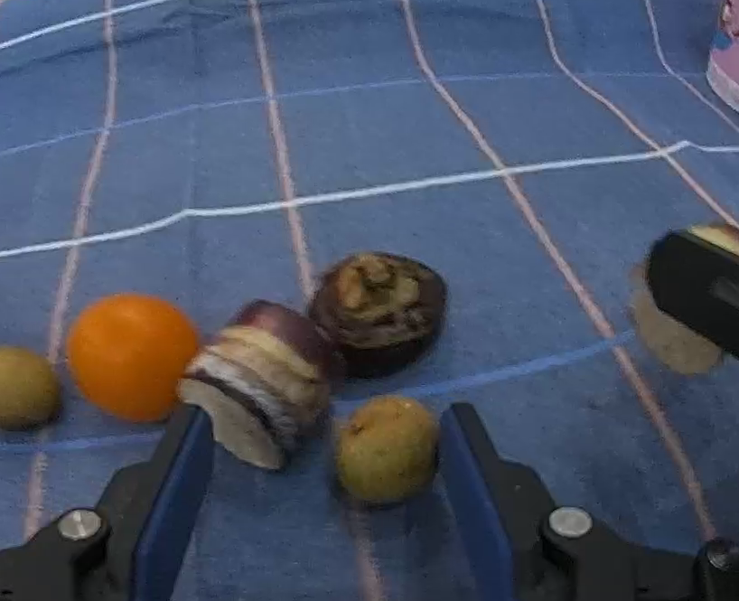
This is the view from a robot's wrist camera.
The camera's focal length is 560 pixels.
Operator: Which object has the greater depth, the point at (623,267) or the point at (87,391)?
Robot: the point at (623,267)
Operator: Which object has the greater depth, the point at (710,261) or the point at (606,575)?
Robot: the point at (710,261)
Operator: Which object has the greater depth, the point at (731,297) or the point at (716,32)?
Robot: the point at (716,32)
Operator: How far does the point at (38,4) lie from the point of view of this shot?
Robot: approximately 267 millimeters
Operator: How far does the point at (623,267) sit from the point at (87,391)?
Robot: approximately 179 millimeters
